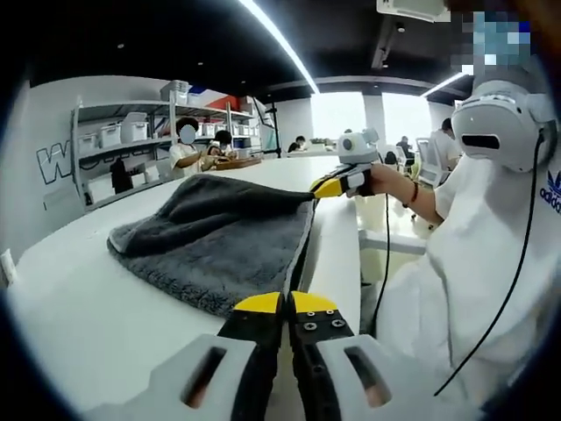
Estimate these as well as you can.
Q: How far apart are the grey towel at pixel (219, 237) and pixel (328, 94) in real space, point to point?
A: 6.32 metres.
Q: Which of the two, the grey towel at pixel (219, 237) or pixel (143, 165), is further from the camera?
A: Pixel (143, 165).
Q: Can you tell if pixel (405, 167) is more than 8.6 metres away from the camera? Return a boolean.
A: False
